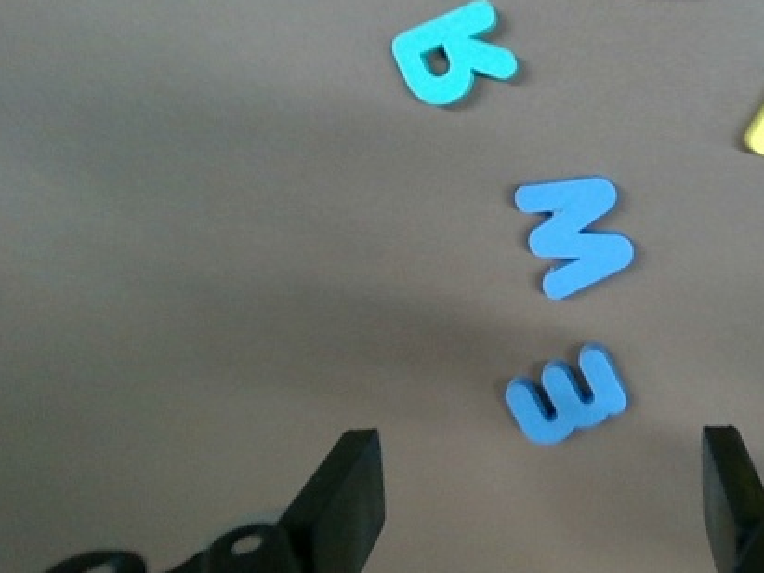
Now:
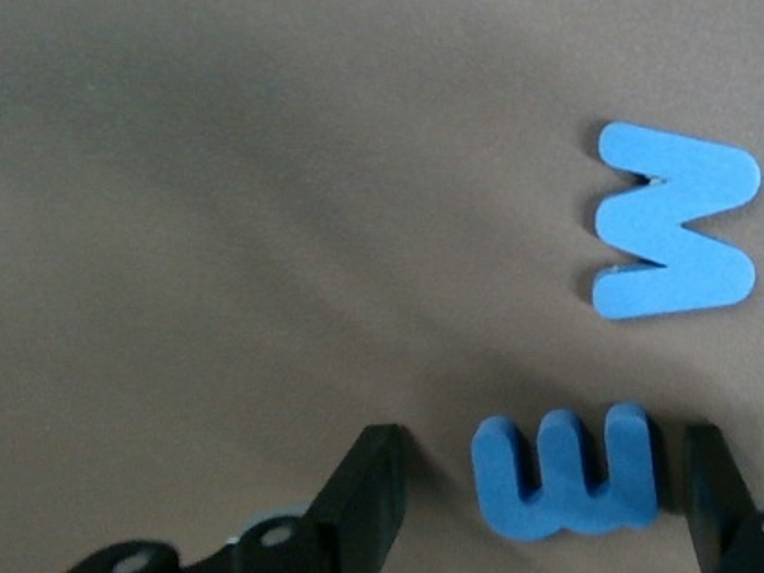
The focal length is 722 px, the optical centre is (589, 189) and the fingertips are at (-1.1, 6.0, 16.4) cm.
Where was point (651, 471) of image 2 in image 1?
[615, 378]
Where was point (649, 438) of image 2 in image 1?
[608, 360]
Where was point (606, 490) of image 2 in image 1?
[593, 397]
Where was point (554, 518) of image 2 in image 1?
[568, 423]
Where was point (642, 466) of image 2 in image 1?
[609, 377]
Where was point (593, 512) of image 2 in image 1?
[590, 412]
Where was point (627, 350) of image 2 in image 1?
[576, 312]
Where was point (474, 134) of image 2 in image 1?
[443, 219]
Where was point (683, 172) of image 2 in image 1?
[570, 202]
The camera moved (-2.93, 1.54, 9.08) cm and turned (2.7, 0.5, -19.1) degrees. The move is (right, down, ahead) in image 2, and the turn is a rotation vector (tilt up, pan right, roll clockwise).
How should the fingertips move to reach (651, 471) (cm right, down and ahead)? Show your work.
Same point in image 1: (615, 378)
Lens distortion: small
Without the rotation = (615, 378) rotated by (-2.7, -0.5, 19.1) degrees = (539, 411)
Shift in x = 539 - 651 = -112 px
Pixels from centre = 539 - 589 = -50 px
Depth = (focal length · move right - pixels from centre · move ahead) / shift = (722 · (-2.93) - (-50) · 9.08) / (-112) = (-2115.46 - (-454)) / (-112) = -1661.46 / (-112) = 14.8 cm
Right of the camera = (x - centre x) · depth / focal length = (651 - 589) · 14.8 / 722 = 1.3 cm
Down from the camera = (y - centre y) · depth / focal length = (471 - 189) · 14.8 / 722 = 5.8 cm
From the fingertips = (right, down, depth) - fingertips = (1.3, 5.8, 14.8) - (-1.1, 6.0, 16.4) = (2.4, -0.2, -1.6) cm
Between the fingers? maybe
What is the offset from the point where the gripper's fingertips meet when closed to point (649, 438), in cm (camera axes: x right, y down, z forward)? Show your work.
Same point in image 1: (608, 360)
Lens distortion: small
Without the rotation = (608, 360) rotated by (-2.7, -0.5, 19.1) degrees = (539, 391)
Shift in x = 539 - 649 = -110 px
Pixels from centre = 539 - 589 = -50 px
Depth = (focal length · move right - pixels from centre · move ahead) / shift = (722 · (-2.93) - (-50) · 9.08) / (-110) = (-2115.46 - (-454)) / (-110) = -1661.46 / (-110) = 15.1 cm
Right of the camera = (x - centre x) · depth / focal length = (649 - 589) · 15.1 / 722 = 1.3 cm
Down from the camera = (y - centre y) · depth / focal length = (438 - 189) · 15.1 / 722 = 5.2 cm
From the fingertips = (right, down, depth) - fingertips = (1.3, 5.2, 15.1) - (-1.1, 6.0, 16.4) = (2.4, -0.8, -1.3) cm
Between the fingers? maybe
